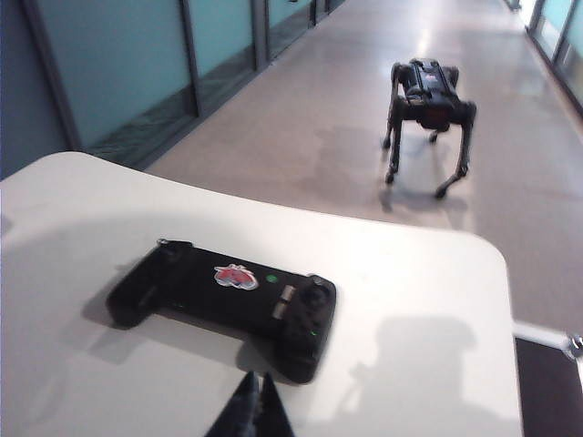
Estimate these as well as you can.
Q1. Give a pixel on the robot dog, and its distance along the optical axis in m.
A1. (428, 113), 1.62 metres

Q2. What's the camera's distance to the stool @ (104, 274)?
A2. This image doesn't seem to have a stool in it.

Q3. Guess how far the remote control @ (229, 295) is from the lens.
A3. 0.42 metres

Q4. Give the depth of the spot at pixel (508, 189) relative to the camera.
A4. 1.92 metres

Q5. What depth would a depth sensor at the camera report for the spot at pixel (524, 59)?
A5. 3.59 metres

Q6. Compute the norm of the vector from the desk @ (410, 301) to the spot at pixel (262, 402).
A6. 0.39 metres

